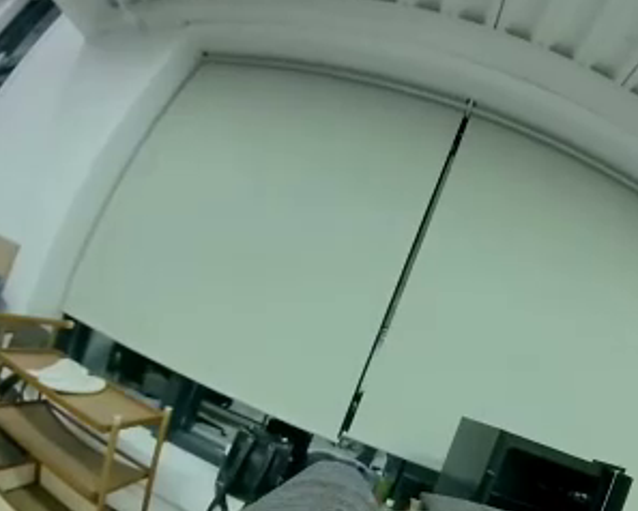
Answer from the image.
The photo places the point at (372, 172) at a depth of 1.56 m.
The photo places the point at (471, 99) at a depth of 1.61 m.
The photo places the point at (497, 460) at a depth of 0.56 m.
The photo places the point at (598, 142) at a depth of 1.34 m.
